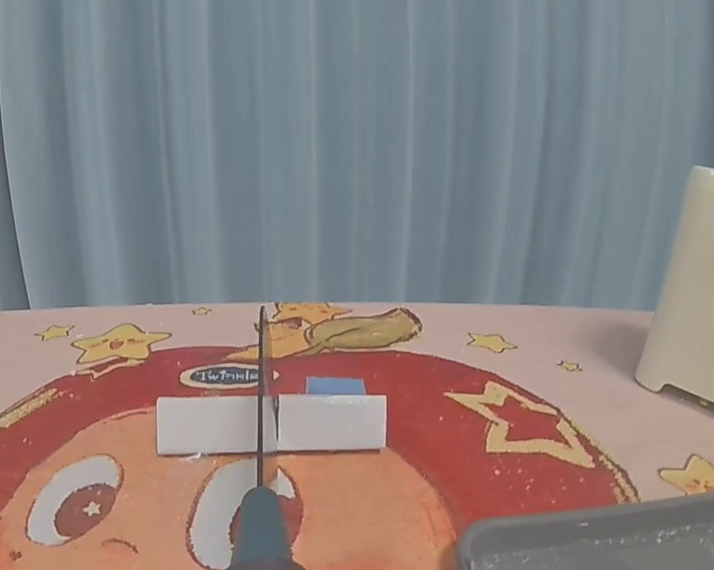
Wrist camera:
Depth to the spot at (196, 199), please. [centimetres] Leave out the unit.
89.3
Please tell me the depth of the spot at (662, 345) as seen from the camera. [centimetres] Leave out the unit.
30.0
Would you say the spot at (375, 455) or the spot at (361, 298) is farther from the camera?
spot at (361, 298)
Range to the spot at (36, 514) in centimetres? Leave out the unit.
14.8
